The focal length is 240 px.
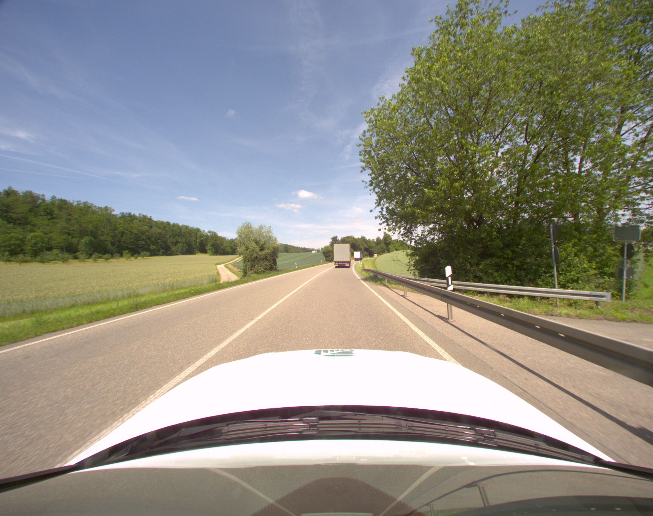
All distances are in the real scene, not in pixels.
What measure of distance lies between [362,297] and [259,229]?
32460 mm

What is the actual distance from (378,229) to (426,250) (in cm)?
319

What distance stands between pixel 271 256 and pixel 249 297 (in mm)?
29956

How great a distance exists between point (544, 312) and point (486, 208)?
447 cm

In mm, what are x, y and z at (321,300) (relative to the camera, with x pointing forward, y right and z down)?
(8901, -335, 1574)

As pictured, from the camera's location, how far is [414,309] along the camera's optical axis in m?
7.09

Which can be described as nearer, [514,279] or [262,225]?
[514,279]

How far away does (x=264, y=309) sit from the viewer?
7358 mm

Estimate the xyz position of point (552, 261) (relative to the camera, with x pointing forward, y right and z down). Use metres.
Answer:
(9.93, 8.99, 0.20)

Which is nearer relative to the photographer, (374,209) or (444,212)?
(444,212)

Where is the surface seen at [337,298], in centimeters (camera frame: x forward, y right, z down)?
(919, 26, 157)

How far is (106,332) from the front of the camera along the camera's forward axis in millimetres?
5340

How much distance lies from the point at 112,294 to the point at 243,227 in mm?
21486

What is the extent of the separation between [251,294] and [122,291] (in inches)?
721

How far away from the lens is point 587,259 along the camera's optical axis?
33.7ft

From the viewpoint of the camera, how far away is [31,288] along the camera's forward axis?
87.7ft

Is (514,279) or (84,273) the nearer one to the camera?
(514,279)

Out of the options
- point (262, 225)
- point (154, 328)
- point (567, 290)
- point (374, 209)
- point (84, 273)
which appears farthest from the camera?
point (84, 273)

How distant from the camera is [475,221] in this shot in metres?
14.9

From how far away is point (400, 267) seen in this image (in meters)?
58.6

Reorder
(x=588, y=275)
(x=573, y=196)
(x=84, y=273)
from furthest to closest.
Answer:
(x=84, y=273), (x=588, y=275), (x=573, y=196)

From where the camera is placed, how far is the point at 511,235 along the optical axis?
10493 mm

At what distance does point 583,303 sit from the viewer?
884 cm
